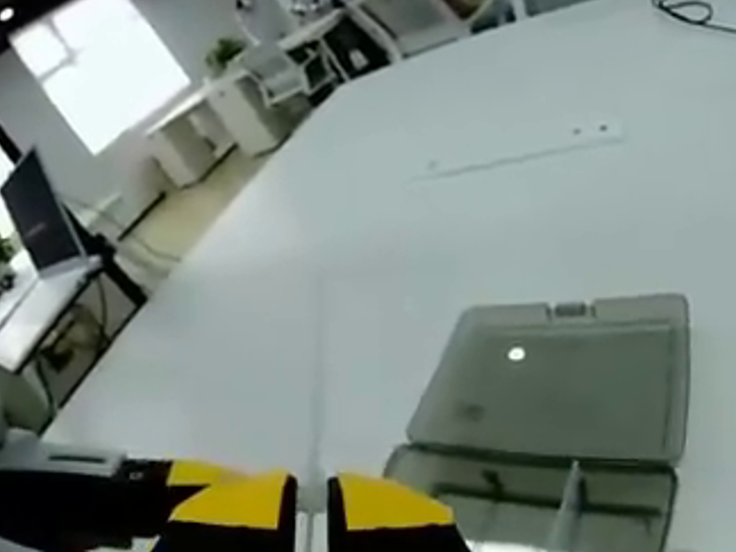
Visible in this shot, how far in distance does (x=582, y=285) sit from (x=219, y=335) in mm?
412

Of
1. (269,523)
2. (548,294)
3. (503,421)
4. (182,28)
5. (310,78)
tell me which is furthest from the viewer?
(182,28)

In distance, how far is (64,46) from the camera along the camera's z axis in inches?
157.68

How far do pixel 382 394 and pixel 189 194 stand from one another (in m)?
4.52

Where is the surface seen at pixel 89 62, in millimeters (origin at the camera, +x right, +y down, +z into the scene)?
(-2982, -2343, 4233)

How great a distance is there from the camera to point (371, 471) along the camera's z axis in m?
0.32

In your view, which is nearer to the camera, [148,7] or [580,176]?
[580,176]

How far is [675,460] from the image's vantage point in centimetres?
18.1

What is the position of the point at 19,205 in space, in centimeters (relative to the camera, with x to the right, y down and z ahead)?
(-72.1, -14.4, 80.4)

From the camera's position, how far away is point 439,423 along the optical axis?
284 mm

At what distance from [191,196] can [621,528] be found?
4.60 metres

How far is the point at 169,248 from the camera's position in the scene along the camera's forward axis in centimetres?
349.9

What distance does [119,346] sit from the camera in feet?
2.30

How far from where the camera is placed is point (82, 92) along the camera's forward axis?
165.07 inches

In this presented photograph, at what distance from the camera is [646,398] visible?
22.7 centimetres

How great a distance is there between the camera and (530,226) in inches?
16.75

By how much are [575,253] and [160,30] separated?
5.90m

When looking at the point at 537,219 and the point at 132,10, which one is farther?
the point at 132,10

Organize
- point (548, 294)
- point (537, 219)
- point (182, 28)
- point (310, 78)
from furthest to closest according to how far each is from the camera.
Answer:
point (182, 28), point (310, 78), point (537, 219), point (548, 294)

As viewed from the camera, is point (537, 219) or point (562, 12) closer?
point (537, 219)

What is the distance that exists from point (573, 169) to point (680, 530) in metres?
0.36

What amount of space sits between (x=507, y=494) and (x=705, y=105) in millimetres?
445

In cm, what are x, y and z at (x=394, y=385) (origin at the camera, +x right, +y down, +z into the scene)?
(2.1, 8.5, 36.9)
